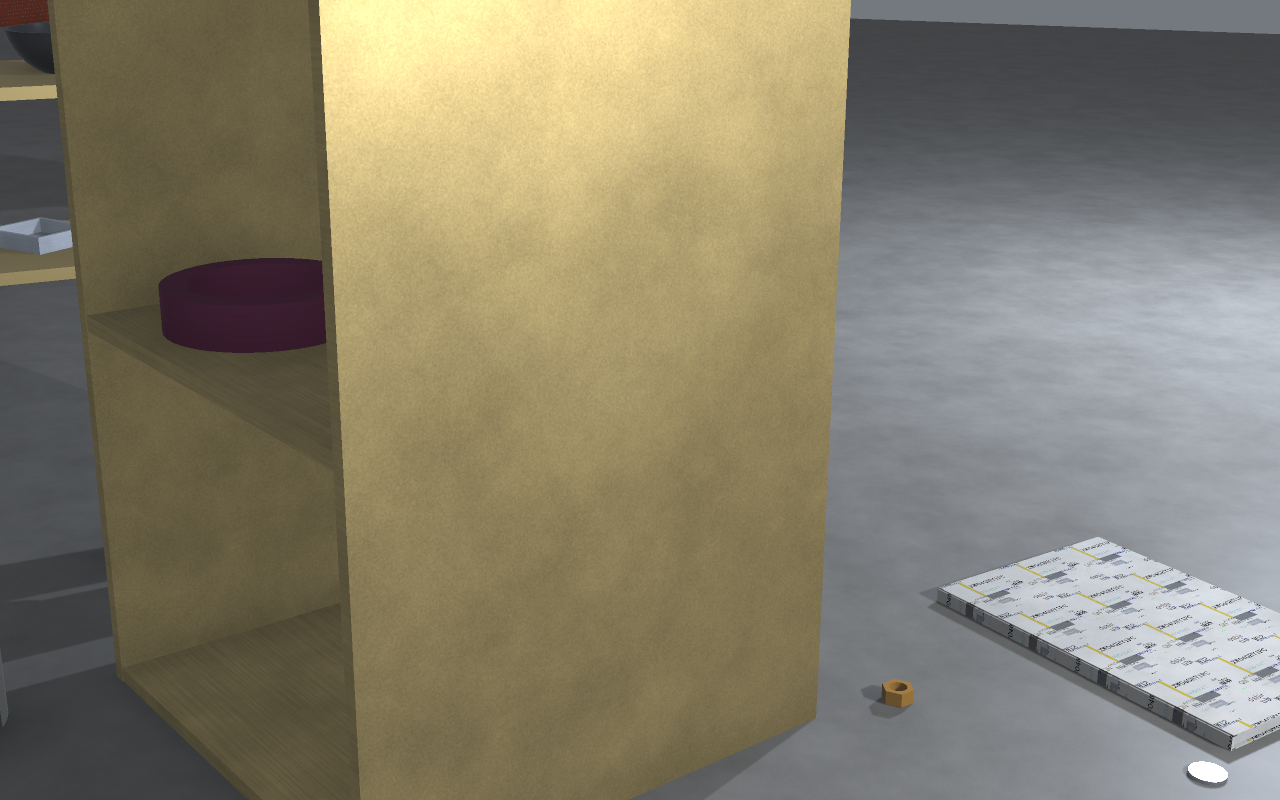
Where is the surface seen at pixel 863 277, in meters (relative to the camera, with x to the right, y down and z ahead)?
(0.257, -0.141, 1.856)

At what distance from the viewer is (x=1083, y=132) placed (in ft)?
9.524

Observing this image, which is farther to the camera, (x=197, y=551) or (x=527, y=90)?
(x=197, y=551)

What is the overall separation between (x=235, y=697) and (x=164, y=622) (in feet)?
0.245

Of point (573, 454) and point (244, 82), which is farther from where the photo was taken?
point (244, 82)

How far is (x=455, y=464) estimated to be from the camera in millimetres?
690

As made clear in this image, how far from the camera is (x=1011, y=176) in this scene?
2478mm

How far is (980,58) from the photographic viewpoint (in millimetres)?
4031

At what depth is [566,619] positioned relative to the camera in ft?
2.474

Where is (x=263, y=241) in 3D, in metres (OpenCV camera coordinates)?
(-0.213, -0.090, 0.911)

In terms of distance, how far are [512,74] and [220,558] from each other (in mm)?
412

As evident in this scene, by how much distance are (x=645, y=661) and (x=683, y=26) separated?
30.6cm

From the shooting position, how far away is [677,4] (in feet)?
2.311

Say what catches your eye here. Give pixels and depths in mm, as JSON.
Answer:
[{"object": "nut", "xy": [897, 693], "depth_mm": 902}, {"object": "coin", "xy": [1207, 773], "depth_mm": 837}]

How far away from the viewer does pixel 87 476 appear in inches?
48.52

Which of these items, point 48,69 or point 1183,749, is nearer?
point 1183,749

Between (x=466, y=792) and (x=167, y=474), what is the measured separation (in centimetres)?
28.7

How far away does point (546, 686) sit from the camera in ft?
2.483
